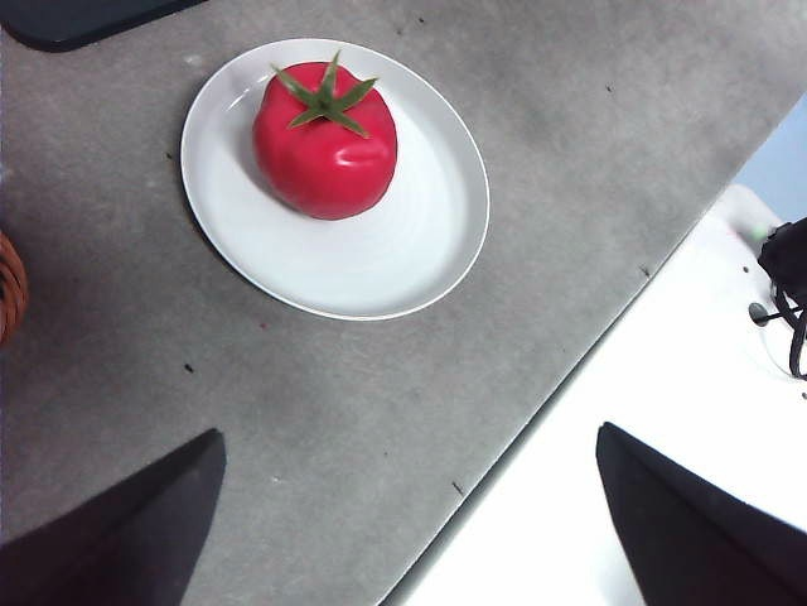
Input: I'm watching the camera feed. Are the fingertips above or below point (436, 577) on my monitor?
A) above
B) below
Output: A
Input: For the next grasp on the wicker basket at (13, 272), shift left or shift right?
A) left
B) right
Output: A
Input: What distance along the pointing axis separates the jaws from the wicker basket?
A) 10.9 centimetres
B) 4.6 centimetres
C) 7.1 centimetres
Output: A
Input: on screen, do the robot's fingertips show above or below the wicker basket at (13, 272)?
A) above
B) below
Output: B
